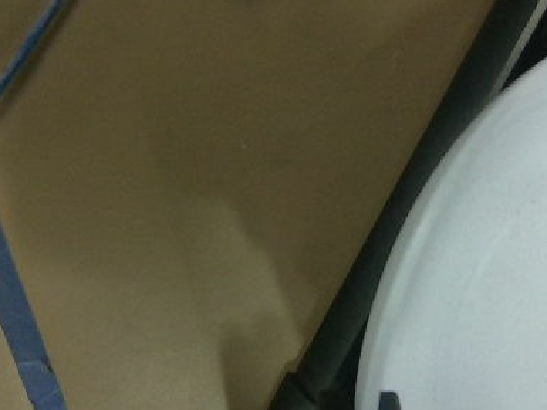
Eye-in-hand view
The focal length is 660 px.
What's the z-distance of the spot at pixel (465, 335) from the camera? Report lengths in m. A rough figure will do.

0.19 meters

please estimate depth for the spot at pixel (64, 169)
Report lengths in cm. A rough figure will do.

20 centimeters

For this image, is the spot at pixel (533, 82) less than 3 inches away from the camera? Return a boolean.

false

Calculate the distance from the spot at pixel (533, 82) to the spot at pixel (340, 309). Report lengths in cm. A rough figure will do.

10 centimeters

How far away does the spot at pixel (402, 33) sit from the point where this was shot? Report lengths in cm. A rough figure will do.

21 centimeters

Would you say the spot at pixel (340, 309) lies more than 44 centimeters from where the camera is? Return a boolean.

false

